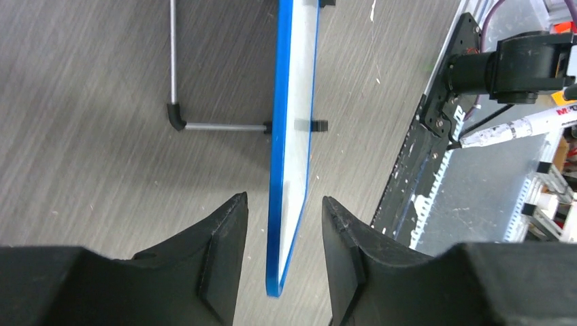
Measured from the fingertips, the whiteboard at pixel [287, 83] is 59 mm away.
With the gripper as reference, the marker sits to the right.
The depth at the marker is 129 mm.
